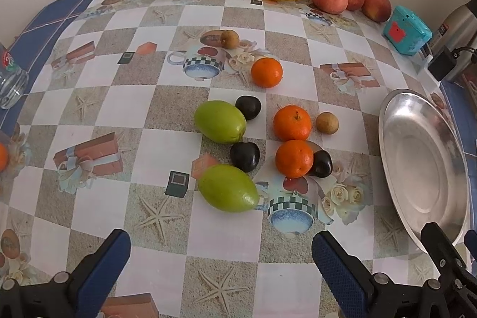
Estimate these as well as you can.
**Question:** If the image is cropped to the columns between its left edge and the green fruit at 228,189's center, is the small brown fruit at 327,123's center inside the crop?
**Answer:** No

**Question:** Which should a helper touch first if told to work through the objects from left to right in this photo, the green fruit at 228,189 or the small brown fruit at 327,123?
**Answer:** The green fruit

**Question:** If a gradient fades the image to black at its bottom edge, which of the small brown fruit at 327,123 or the green fruit at 228,189 would be dimmed more?
**Answer:** The green fruit

**Question:** If the picture were flipped upside down, would the green fruit at 228,189 be above the orange at 266,70?
**Answer:** Yes

